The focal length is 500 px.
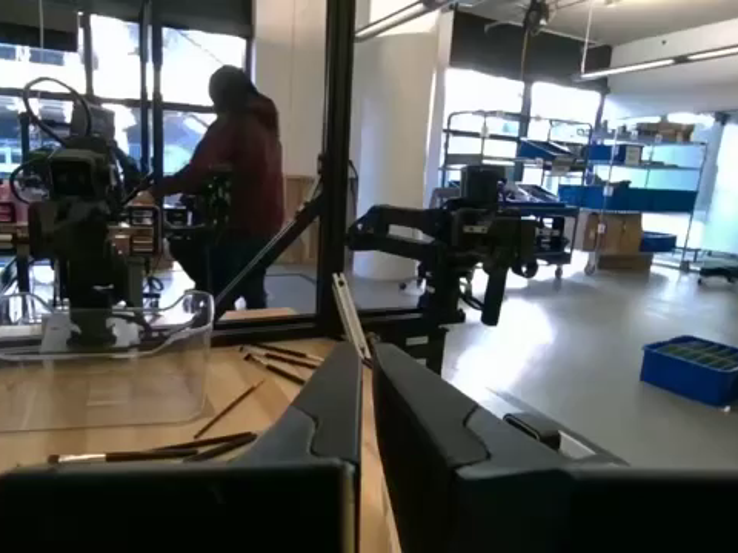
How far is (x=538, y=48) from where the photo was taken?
216.00 inches

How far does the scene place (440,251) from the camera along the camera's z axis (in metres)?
0.929

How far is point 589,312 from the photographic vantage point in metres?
4.414

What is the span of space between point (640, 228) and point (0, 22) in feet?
20.697

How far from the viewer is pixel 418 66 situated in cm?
469.4

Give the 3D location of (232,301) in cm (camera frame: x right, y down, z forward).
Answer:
(-21.0, 3.9, 75.3)

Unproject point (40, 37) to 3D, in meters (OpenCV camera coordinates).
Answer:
(-2.653, -1.937, 3.800)

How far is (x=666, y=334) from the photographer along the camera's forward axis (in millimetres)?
4008

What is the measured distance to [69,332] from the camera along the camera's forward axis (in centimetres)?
56.4

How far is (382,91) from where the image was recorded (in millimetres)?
4852

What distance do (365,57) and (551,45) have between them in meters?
2.129

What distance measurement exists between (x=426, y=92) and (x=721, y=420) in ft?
11.282

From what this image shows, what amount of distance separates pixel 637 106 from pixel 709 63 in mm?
686

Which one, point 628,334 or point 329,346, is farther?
point 628,334

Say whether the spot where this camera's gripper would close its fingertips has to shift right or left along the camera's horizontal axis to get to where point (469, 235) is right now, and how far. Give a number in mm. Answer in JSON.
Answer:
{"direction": "right", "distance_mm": 177}

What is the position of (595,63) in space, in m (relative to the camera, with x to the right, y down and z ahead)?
(2.482, -2.345, 5.694)

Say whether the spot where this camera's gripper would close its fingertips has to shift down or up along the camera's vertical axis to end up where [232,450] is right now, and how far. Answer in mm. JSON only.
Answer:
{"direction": "down", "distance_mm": 146}

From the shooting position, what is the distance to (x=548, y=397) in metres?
2.694

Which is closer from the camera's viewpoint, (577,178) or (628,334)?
(628,334)

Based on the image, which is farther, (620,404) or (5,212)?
(620,404)

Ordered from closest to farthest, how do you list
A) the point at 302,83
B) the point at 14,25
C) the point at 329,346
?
1. the point at 329,346
2. the point at 14,25
3. the point at 302,83

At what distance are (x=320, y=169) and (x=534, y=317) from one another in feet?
12.033

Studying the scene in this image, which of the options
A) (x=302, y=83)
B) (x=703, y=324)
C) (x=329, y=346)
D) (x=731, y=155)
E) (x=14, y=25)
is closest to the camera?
(x=329, y=346)

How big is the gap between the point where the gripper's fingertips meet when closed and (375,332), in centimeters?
77.3

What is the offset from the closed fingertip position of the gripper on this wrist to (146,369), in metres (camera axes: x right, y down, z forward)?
(-0.252, 0.085, 0.432)

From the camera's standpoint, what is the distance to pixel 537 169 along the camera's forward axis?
17.924 feet

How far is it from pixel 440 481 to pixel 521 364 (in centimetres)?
324.4
